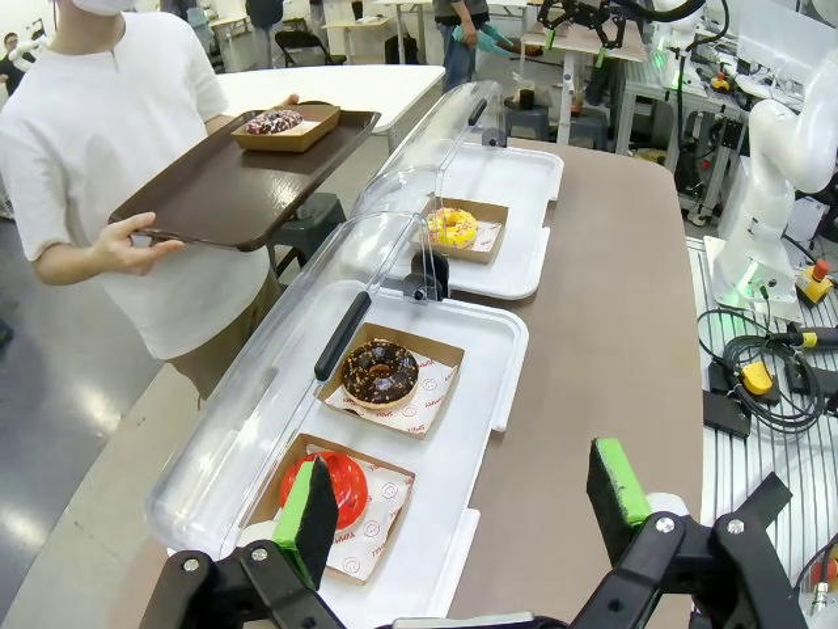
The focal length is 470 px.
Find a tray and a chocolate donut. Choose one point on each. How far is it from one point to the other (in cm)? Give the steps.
Tray: pixel (225, 195), depth ≈ 55.0 cm
Chocolate donut: pixel (380, 372), depth ≈ 56.2 cm
Gap across the image ≈ 29.4 cm
Depth gap = 56.2 − 55.0 = 1.2 cm
Distance = √(gap across the image² + depth gap²) = √(29.4² + 1.2²) = 29.4 cm
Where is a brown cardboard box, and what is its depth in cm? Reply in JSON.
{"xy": [440, 353], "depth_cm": 59.3}
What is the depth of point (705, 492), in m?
0.596
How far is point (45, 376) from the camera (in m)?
1.776
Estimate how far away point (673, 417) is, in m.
0.530
